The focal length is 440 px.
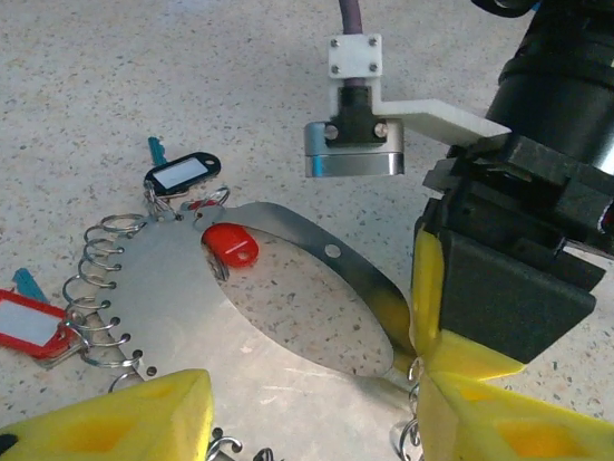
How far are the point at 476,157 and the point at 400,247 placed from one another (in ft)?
0.34

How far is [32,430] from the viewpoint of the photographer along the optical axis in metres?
0.07

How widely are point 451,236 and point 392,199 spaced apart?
129 mm

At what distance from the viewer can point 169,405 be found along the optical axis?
7.3cm

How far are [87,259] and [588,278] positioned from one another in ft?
0.71

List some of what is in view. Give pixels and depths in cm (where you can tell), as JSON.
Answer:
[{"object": "keyring", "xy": [286, 386]}, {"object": "red tag", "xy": [15, 318], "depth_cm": 18.7}, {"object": "black tag", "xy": [183, 173], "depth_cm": 25.9}]

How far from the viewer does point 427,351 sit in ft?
0.59

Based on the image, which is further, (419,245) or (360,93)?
(419,245)

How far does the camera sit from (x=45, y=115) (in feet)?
0.88

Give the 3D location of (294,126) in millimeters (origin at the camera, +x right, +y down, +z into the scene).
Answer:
(-9, -74, 312)

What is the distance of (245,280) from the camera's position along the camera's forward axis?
0.23 m

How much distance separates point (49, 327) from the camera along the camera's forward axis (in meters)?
0.19

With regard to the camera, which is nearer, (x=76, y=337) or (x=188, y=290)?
(x=76, y=337)

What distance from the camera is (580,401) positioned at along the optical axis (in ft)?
0.72

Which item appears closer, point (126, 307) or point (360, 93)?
point (360, 93)

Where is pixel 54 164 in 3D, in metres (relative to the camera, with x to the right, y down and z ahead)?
(-0.145, -0.038, 0.247)

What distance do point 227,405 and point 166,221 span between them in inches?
4.12

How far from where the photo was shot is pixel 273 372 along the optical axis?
0.648 ft
